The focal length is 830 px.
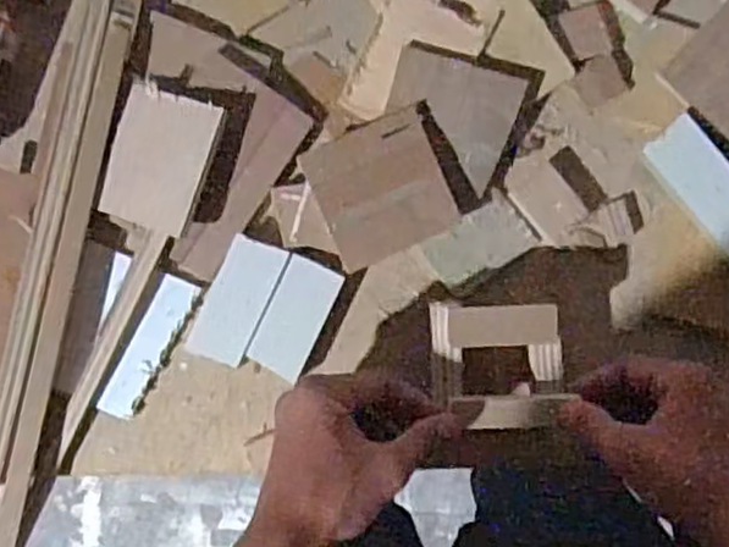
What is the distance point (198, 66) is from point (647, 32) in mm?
298

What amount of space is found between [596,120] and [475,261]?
125mm

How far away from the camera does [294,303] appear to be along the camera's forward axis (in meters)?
0.543

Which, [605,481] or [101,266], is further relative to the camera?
[101,266]

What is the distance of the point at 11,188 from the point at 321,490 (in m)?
0.284

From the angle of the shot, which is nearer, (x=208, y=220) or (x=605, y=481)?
(x=605, y=481)

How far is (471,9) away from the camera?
0.533m

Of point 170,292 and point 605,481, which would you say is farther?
point 170,292

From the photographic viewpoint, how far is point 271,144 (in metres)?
0.540

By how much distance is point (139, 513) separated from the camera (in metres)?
1.390

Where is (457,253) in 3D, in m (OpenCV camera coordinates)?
(0.062, -0.013, 0.551)

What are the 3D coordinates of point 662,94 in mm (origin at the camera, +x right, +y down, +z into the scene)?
(198, -119, 542)

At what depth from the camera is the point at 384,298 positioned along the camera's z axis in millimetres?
559

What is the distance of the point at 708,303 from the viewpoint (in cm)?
53.6

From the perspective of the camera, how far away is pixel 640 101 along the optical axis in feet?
1.793

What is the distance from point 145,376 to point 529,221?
277 millimetres

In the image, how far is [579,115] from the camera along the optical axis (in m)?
0.549

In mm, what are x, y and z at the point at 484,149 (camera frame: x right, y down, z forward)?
(78, -81, 539)

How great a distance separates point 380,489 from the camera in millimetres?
454

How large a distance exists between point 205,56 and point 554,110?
9.19 inches

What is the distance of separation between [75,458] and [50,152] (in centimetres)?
20.4
